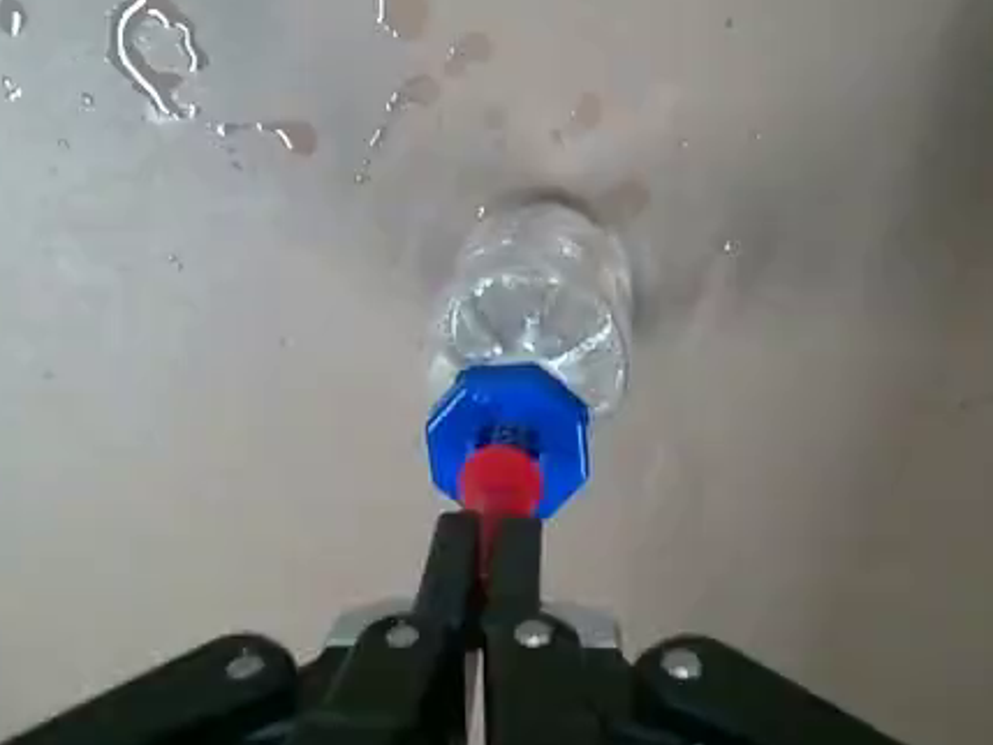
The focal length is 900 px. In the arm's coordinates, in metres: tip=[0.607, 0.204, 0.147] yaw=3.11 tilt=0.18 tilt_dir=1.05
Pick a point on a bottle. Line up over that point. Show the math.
Bottle: at (531, 332)
Spot straight below the gripper: (555, 291)
Gap right in the picture ~ -0.001 m
Gap up in the picture ~ 0.013 m (as if seen from straight overhead; perspective puts the point's pixel below the landing spot)
Picture right, in the arm's axes = (cos(yaw), sin(yaw)) = (cos(3.11), sin(3.11)) = (-1.000, 0.032)
Picture up, in the arm's axes = (-sin(yaw), cos(yaw)) = (-0.032, -1.000)
Move = gap right * picture right + gap up * picture up = -0.001 * (-1.000, 0.032) + 0.013 * (-0.032, -1.000) = (0.001, -0.013) m
Goal = tip + move = (0.607, 0.204) + (0.001, -0.013) = (0.608, 0.191) m
Distance to move = sqrt(0.001**2 + (-0.013)**2) = 0.013 m
Lined up before the move (within 0.02 m)? 0.013 < 0.02, so yes
